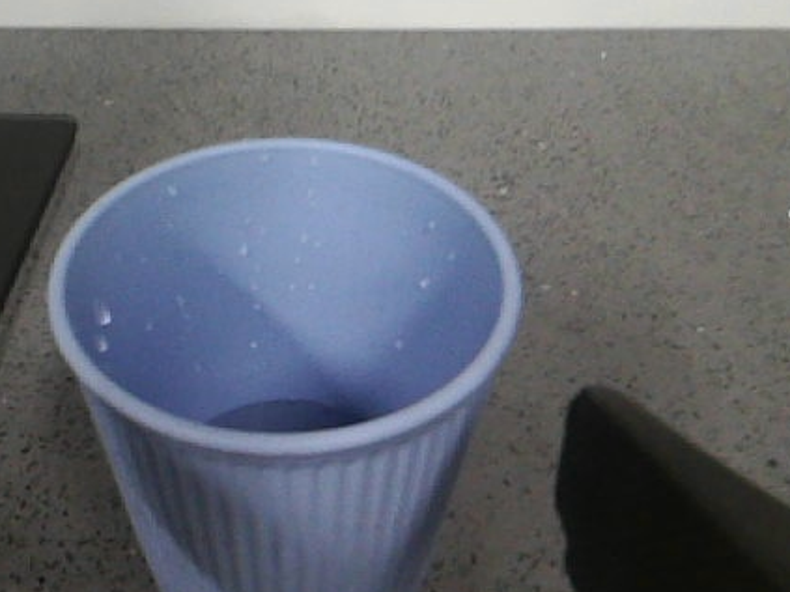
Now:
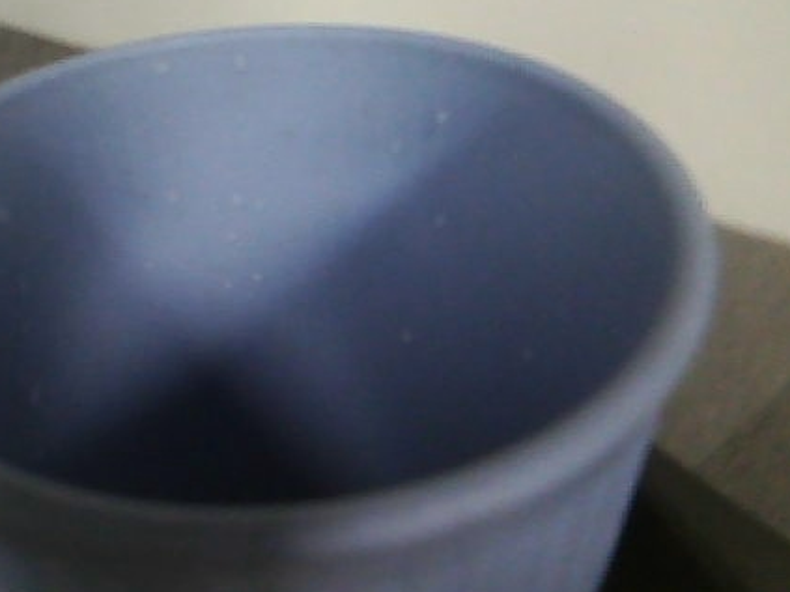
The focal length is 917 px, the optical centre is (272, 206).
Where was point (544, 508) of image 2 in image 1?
on the gripper
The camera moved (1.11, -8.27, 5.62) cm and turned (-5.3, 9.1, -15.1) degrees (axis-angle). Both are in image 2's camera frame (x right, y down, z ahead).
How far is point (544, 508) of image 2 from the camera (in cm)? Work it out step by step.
In image 1: it moves with the camera, so can't triangulate
Estimated depth: about 6.1 cm
